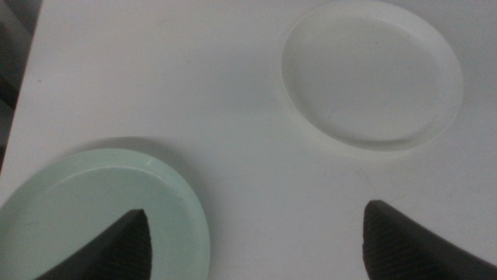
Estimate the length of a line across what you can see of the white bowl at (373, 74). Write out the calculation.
Physical span ≈ 19.0 cm
Opposite edges: (282, 75), (461, 75)
Span in pixels = 461 − 282 = 179 px
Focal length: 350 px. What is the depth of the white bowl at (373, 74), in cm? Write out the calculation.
Depth = focal length × physical span / span in pixels = 350 × 19.0 / 179 = 37.2 cm
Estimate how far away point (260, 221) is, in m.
0.317
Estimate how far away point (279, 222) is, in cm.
31.7
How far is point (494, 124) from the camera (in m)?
0.357
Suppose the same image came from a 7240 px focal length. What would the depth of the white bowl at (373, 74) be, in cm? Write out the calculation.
Depth = focal length × physical span / span in pixels = 7240 × 19.0 / 179 = 768.5 cm
